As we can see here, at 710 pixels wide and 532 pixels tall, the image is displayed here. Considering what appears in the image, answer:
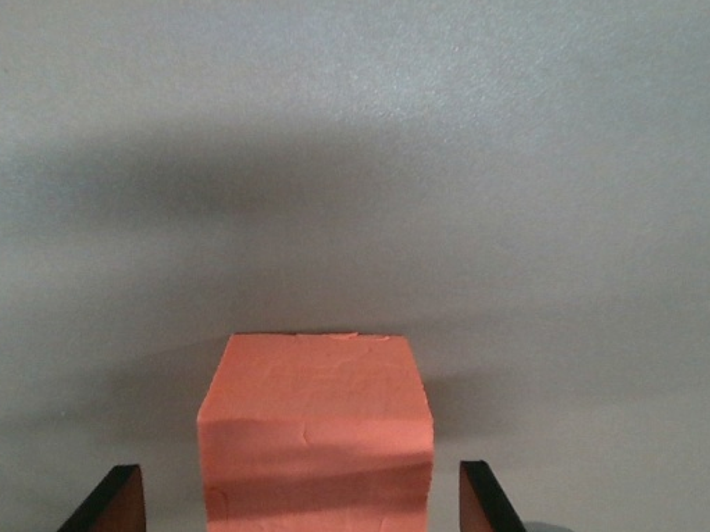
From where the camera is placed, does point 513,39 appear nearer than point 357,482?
No

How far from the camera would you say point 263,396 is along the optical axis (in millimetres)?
142

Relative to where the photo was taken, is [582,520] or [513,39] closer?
[513,39]

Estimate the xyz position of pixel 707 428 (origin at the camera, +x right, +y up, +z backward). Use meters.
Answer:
(0.132, -0.061, -0.203)

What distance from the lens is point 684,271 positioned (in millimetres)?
187

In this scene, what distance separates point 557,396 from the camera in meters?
0.196

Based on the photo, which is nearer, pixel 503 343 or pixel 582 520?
pixel 503 343

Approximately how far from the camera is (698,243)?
185 mm

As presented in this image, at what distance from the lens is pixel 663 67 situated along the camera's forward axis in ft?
0.557

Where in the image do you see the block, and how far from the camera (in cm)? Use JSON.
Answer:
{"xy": [316, 477], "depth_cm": 13.5}

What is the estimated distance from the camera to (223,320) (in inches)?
7.24

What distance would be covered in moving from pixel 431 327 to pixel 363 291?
2.7cm

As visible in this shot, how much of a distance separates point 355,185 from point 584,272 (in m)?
0.084

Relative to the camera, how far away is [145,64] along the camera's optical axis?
0.532 ft

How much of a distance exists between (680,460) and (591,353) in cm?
6.0

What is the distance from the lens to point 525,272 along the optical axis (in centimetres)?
18.4

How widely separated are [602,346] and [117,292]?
0.170 m

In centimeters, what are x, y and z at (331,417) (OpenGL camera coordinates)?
(-0.6, -3.8, -13.2)
